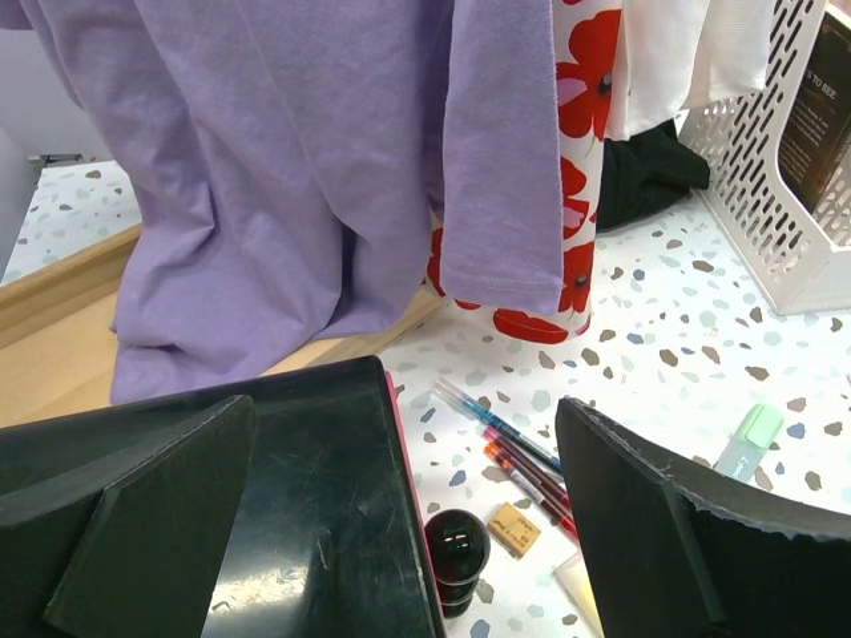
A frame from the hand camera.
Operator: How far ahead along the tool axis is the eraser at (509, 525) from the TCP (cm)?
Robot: 5.5 centimetres
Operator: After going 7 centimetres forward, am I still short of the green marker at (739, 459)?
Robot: yes
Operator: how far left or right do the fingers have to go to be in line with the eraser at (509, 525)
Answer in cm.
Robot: 6.2 centimetres right
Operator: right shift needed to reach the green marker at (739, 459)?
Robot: yes
